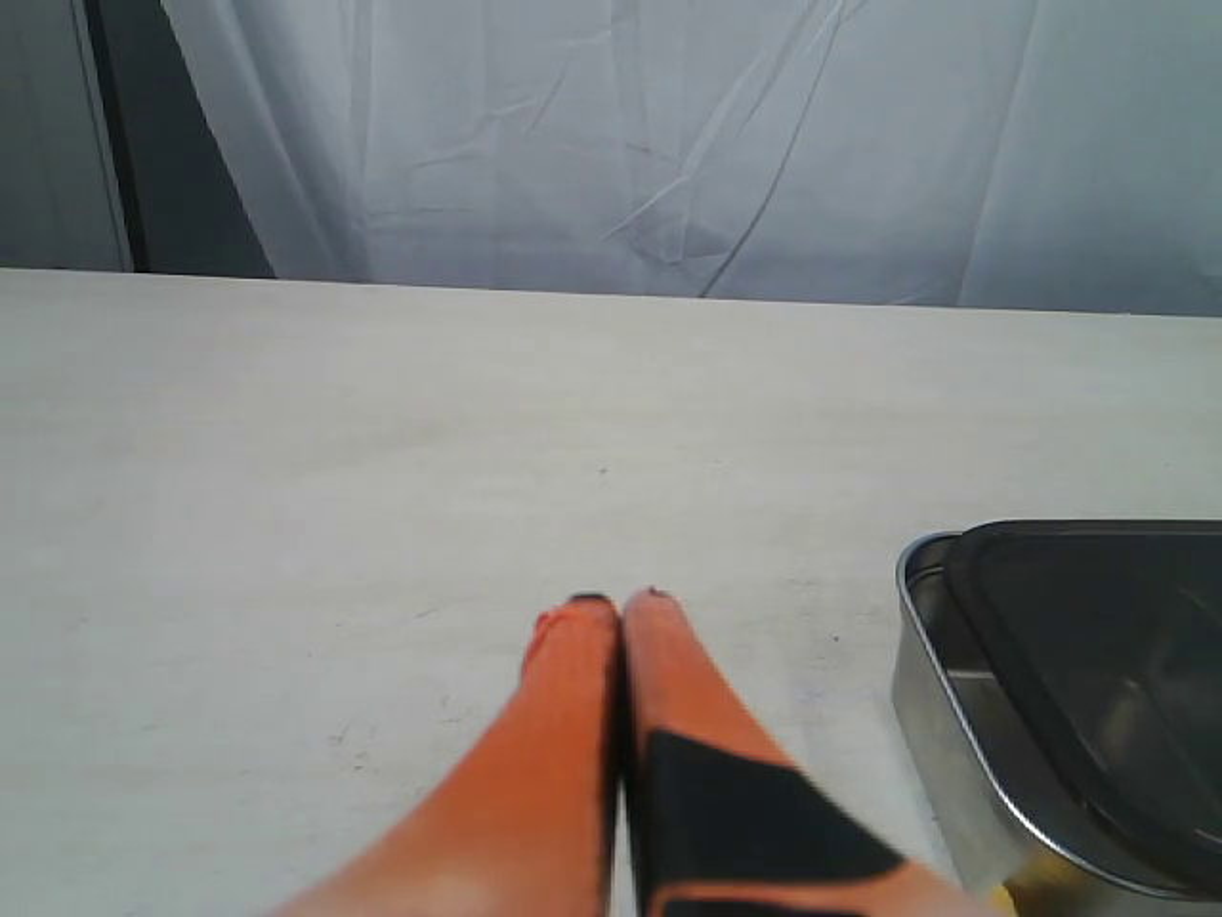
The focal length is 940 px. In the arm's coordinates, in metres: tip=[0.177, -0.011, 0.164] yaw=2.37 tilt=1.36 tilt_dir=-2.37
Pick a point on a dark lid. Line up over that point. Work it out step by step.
Dark lid: at (1093, 616)
Where the gripper would land: below the image
Offset right in the image ≈ 0.203 m
Offset up in the image ≈ 0.181 m
Image right, in the arm's axes = (cos(yaw), sin(yaw)) = (cos(2.37), sin(2.37)) = (-0.717, 0.697)
Image up, in the arm's axes = (-sin(yaw), cos(yaw)) = (-0.697, -0.717)
Move = offset right * image right + offset up * image up = 0.203 * (-0.717, 0.697) + 0.181 * (-0.697, -0.717) = (-0.272, 0.012) m
New position = tip + move = (0.177, -0.011) + (-0.272, 0.012) = (-0.095, 0.001) m
Length of the move = sqrt((-0.272)^2 + 0.012^2) = 0.272 m
Lined up to begin with (within 0.02 m)? 0.272 >= 0.02, so no
